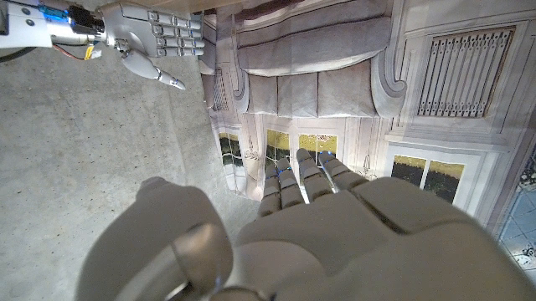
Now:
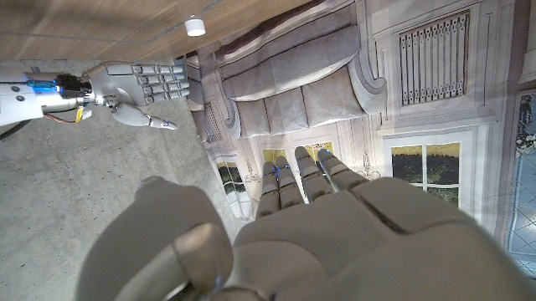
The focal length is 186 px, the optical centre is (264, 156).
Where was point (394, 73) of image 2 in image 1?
[418, 79]
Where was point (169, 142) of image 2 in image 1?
[174, 101]
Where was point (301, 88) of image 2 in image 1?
[318, 74]
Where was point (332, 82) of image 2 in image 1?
[350, 74]
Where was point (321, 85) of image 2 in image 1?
[338, 75]
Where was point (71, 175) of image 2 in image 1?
[72, 114]
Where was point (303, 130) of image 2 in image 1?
[311, 119]
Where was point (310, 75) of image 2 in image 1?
[329, 62]
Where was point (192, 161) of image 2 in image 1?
[194, 126]
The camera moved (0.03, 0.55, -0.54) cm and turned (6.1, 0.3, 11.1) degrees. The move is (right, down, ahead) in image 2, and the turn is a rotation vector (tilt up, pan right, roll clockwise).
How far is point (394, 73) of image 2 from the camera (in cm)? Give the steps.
Match in image 1: (418, 79)
Lens distortion: small, but non-square pixels can throw off triangulation
Estimated depth: about 54.2 cm
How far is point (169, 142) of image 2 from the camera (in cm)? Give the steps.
Match in image 1: (174, 101)
Lens distortion: small
Without the rotation = (174, 101) rotated by (-6.1, -0.3, -11.1) degrees = (168, 140)
Disparity in y = 140 - 142 = -2 px, too small to triangulate
Estimated depth: about 89.4 cm
